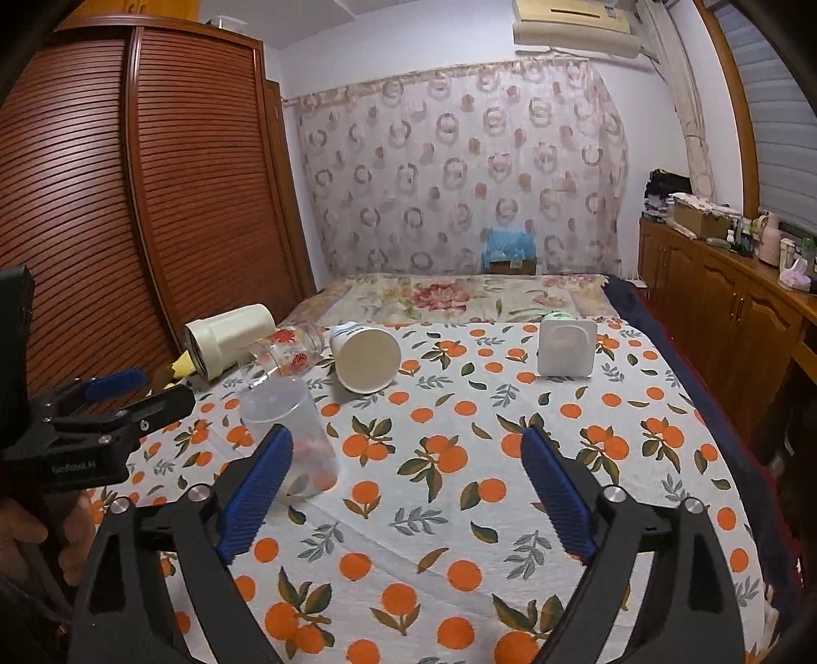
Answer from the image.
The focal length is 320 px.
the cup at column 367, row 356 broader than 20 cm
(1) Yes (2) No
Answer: 2
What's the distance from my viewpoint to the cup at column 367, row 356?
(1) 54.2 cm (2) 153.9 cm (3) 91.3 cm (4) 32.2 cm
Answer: 4
